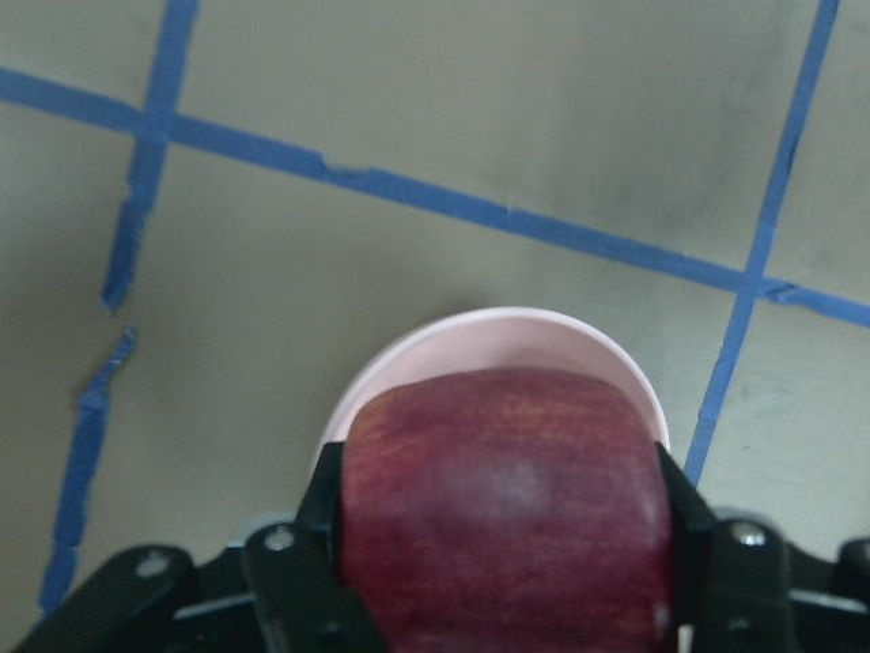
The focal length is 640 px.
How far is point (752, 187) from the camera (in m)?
0.268
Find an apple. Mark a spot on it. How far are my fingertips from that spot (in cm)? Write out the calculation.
Where the fingertips would meet: pixel (491, 478), depth ≈ 15.9 cm
Apple: pixel (506, 517), depth ≈ 11.4 cm
Ahead = object depth - fingertip depth = 11.4 - 15.9 = -4.5 cm
Right of the fingertips ≈ -0.1 cm
Down from the fingertips ≈ -0.4 cm
Straight-line distance = √(ahead² + right² + down²) = √((-4.5)² + (-0.1)² + (-0.4)²) = 4.5 cm
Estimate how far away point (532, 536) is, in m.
0.113
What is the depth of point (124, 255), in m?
0.210
